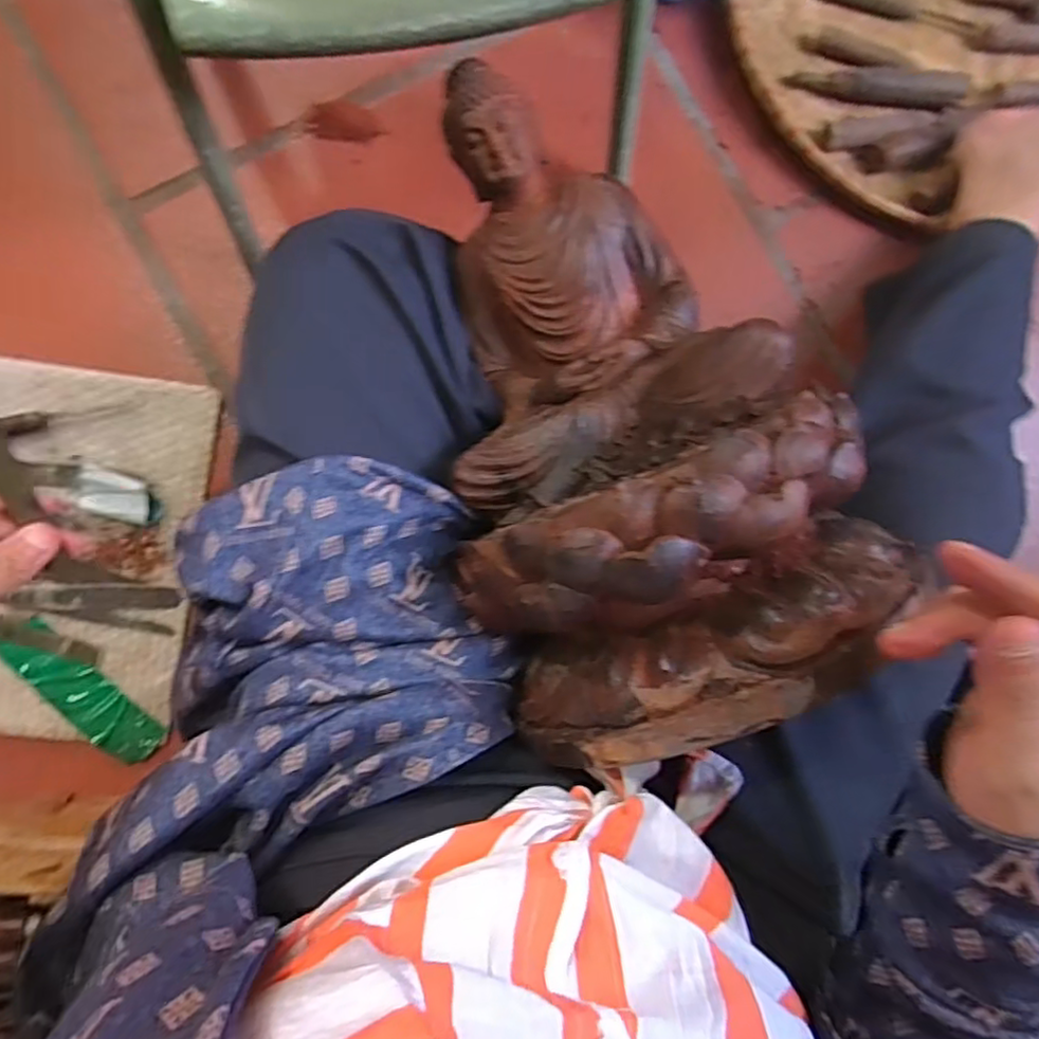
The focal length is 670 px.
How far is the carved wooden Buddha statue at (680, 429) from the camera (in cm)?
37.1
